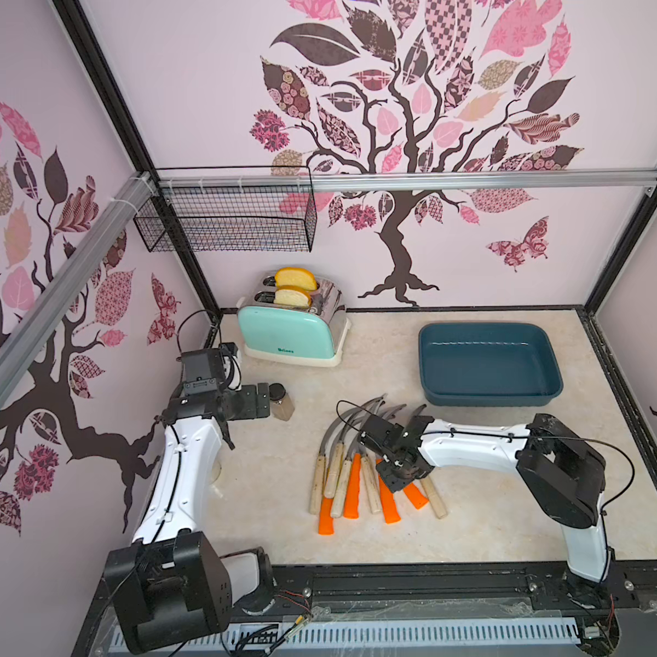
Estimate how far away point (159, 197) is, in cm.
93.1
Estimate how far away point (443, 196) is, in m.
1.007
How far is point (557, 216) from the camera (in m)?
1.065
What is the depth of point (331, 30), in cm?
73.7
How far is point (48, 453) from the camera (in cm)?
66.5
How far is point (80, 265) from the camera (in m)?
0.696
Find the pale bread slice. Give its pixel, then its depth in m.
(285, 296), 1.004 m
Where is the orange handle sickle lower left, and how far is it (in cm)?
(326, 517), 83.5 cm
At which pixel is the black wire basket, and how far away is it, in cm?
(176, 220), 99.4 cm
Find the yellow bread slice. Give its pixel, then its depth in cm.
(297, 277), 102.7 cm
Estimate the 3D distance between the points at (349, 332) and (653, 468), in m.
0.836
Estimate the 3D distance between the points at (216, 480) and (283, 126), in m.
0.801
